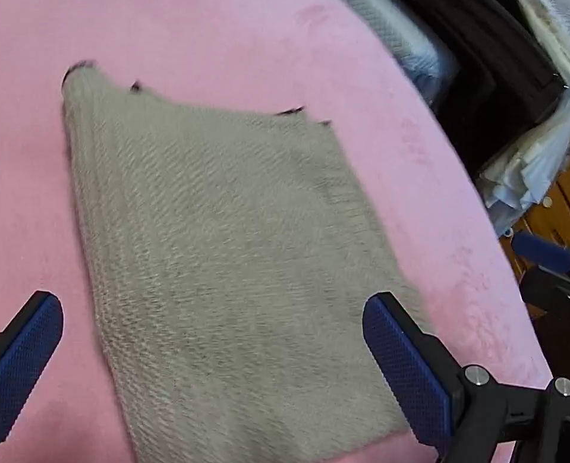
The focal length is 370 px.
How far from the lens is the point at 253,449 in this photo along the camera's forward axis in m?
0.235

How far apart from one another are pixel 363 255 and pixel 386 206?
101mm

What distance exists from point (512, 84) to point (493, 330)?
1002 mm

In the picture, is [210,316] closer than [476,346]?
Yes

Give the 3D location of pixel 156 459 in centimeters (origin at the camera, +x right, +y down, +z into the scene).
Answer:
(-7.6, 15.7, 20.1)

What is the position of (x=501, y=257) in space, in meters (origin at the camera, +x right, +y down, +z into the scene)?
(0.346, 0.049, 0.507)

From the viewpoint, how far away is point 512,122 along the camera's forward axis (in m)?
1.142

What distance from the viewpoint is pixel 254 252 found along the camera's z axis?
1.008ft

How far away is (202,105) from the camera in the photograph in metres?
0.378

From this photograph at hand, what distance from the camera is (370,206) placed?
0.383m

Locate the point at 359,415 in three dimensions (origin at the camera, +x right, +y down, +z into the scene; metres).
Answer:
(0.070, 0.158, 0.285)

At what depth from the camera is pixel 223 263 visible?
0.291 meters

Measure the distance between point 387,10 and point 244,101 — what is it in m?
1.092

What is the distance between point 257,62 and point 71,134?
0.281 meters

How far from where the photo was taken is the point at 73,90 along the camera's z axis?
0.294 metres

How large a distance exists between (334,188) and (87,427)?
0.306 meters

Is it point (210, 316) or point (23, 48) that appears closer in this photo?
point (210, 316)

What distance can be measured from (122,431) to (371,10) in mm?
1403

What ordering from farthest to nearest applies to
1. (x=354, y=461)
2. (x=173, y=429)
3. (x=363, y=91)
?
1. (x=363, y=91)
2. (x=354, y=461)
3. (x=173, y=429)

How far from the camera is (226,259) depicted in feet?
0.963

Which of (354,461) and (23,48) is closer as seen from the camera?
(354,461)

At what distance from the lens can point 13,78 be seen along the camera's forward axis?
286 millimetres

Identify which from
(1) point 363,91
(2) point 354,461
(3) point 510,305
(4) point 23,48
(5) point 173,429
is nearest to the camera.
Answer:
(5) point 173,429
